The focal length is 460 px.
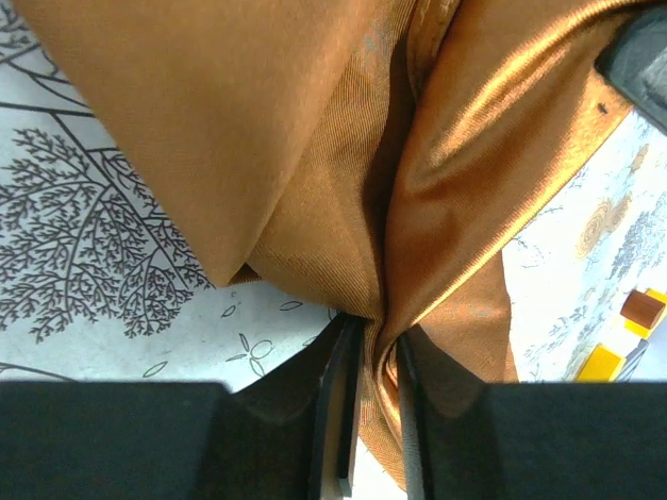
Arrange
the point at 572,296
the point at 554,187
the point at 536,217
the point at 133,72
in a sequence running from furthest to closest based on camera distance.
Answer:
1. the point at 572,296
2. the point at 536,217
3. the point at 554,187
4. the point at 133,72

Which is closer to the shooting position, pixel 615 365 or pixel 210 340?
pixel 210 340

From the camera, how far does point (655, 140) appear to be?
0.891 ft

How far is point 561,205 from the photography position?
0.221 meters

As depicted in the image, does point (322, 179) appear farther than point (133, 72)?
Yes

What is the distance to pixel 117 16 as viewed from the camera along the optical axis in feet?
0.237

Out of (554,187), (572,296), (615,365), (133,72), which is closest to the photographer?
(133,72)

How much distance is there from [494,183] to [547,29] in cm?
3.5

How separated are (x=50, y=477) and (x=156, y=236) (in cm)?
7.1

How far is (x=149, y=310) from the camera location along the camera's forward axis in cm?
10.5

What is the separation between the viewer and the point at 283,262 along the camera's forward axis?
0.361ft

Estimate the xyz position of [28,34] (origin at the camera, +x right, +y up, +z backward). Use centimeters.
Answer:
(-4.5, 3.2, -7.3)

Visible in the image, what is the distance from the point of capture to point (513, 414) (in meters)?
0.032

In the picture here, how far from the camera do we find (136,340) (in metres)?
0.107

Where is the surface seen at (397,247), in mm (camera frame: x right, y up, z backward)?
(18, 1, -124)

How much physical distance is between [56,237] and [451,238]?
8.5 cm

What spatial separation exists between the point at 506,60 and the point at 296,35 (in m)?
0.047

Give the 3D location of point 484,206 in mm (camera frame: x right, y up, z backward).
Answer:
(38, 11, -110)

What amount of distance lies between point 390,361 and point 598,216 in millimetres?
200

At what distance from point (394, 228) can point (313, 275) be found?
26 millimetres

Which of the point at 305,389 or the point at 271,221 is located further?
the point at 271,221

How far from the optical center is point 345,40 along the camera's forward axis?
84mm

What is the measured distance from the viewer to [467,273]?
11.5 centimetres
